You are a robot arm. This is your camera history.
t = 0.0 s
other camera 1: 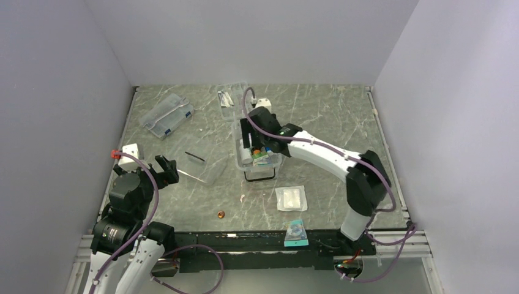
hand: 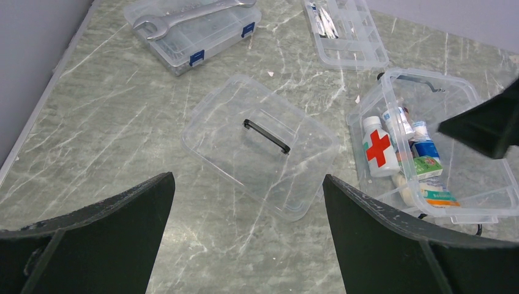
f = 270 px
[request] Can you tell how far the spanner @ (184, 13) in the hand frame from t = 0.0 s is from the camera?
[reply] 433 mm.
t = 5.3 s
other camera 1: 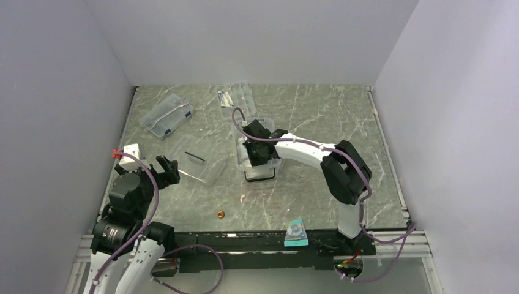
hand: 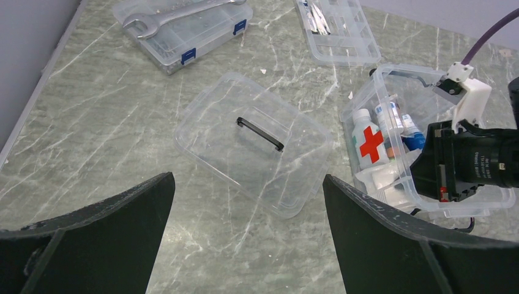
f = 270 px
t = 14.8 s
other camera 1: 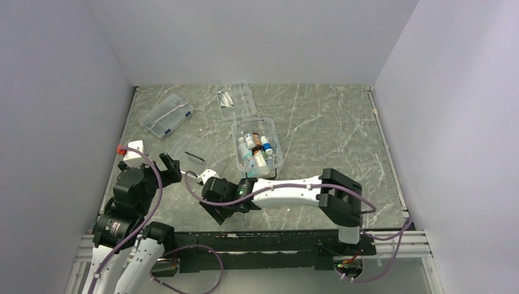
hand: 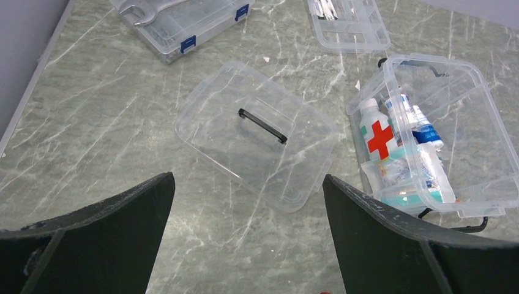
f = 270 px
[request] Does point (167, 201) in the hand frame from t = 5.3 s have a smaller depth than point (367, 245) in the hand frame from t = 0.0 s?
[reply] No.
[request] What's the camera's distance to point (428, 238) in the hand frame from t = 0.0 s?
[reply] 65 mm.
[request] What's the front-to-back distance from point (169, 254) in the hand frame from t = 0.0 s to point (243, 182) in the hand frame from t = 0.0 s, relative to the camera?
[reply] 60 mm.
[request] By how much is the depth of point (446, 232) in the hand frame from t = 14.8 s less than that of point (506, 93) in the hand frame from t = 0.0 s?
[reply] 185 mm.
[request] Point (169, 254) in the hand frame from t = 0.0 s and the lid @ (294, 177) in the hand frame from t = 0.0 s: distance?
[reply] 208 mm.
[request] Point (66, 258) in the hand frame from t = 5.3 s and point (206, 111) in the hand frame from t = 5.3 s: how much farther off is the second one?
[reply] 360 mm.
